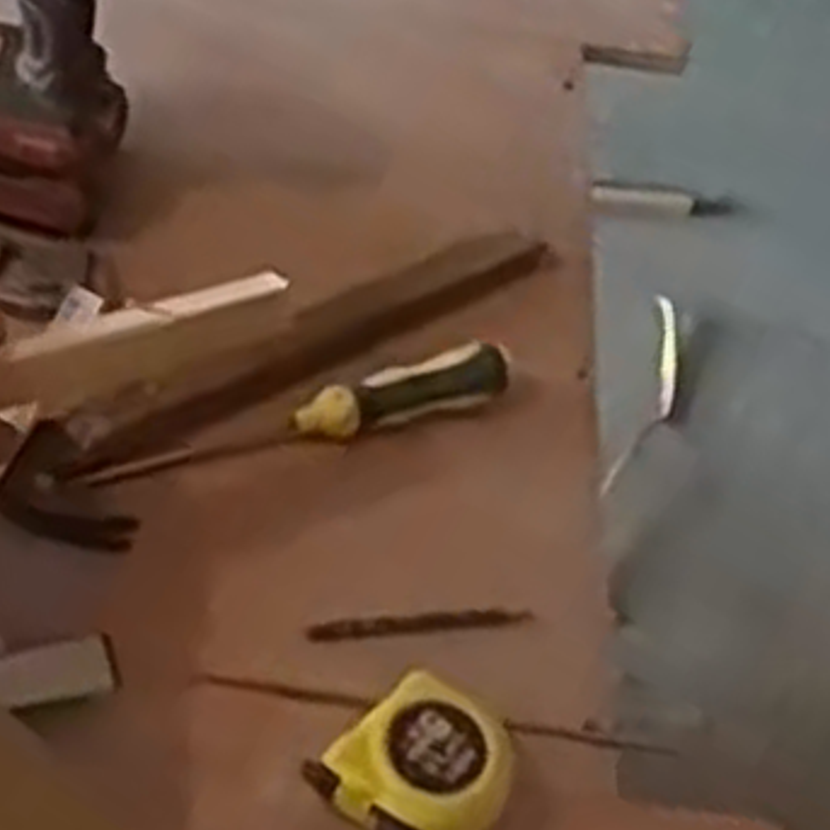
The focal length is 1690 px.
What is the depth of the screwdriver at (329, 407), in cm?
82.9
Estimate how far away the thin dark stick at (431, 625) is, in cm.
78.8
